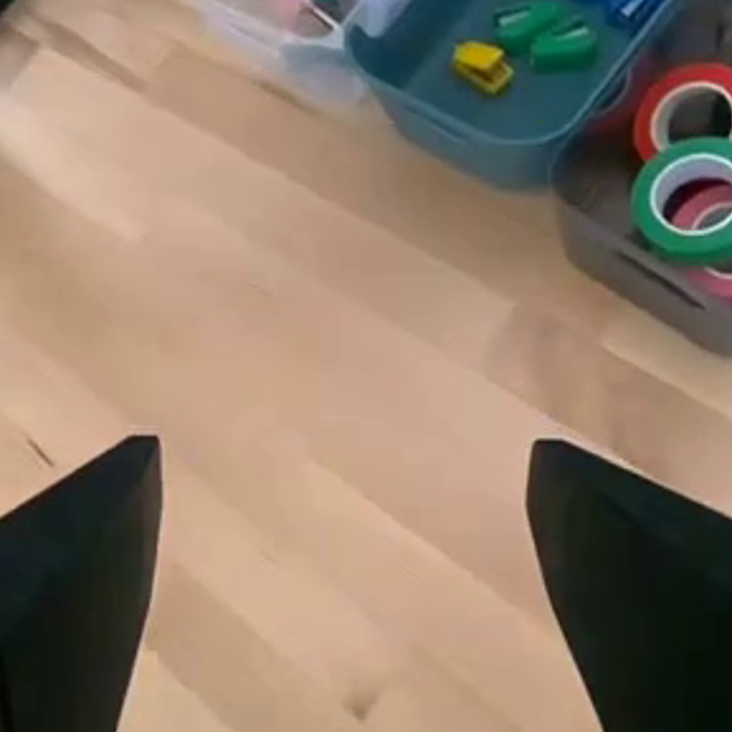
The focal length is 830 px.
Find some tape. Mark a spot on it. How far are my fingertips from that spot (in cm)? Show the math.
Where the fingertips would meet: pixel (357, 473), depth ~ 10.9 cm
Tape: pixel (697, 160), depth ~ 41.1 cm
Forward = object depth - fingertip depth = 41.1 - 10.9 = 30.2 cm
Right of the fingertips ~ 20.0 cm
Down from the fingertips ~ -10.5 cm
Total distance = sqrt(forward**2 + right**2 + down**2) = sqrt(30.2**2 + 20.0**2 + (-10.5)**2) = 37.7 cm
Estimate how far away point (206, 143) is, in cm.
57.5
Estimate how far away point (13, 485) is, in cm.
52.9
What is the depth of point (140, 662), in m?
0.466
